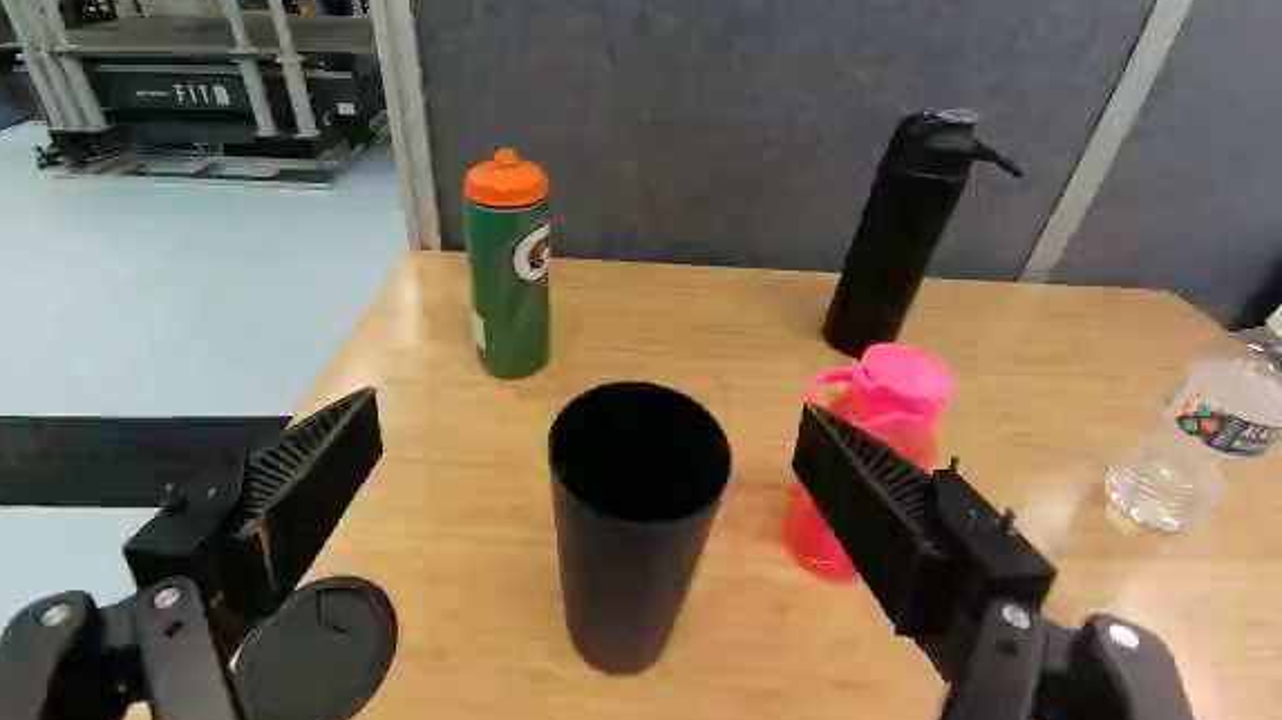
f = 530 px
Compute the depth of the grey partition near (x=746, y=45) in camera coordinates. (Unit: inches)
Looks like 24.0 in.
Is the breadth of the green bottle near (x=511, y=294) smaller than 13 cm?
Yes.
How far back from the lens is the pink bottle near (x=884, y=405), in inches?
11.7 in.
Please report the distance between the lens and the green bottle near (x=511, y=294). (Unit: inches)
It's roughly 18.8 in from the lens.
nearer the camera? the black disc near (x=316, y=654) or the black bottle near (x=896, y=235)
The black disc is in front.
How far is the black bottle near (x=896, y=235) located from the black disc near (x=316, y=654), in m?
Straight line: 0.567 m.
